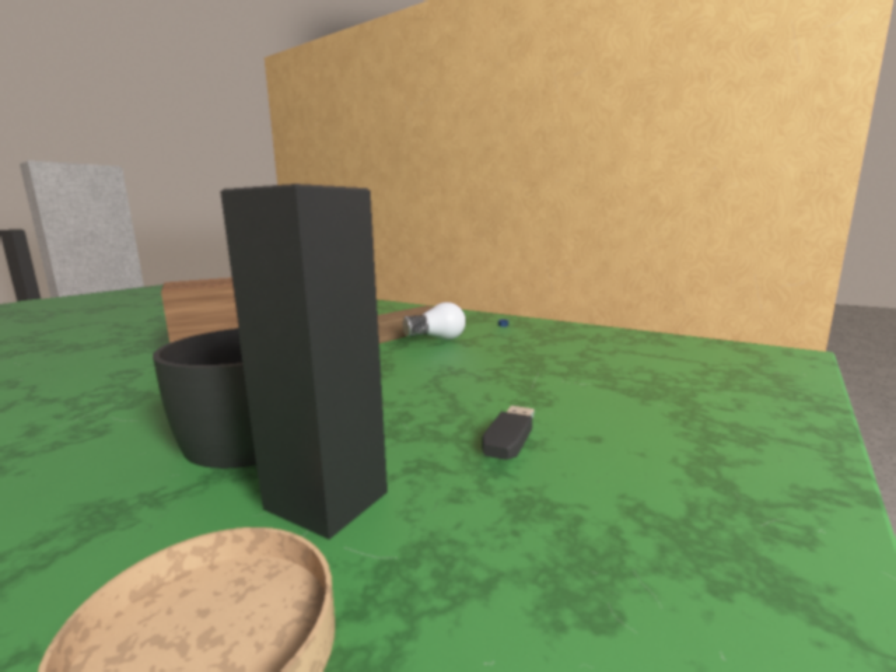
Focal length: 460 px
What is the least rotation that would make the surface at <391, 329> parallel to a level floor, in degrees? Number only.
90
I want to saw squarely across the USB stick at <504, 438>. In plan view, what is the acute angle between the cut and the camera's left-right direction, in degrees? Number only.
23
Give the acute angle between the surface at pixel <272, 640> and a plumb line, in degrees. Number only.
90
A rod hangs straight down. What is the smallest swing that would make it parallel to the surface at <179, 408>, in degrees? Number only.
3
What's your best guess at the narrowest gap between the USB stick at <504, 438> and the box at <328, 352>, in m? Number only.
0.046
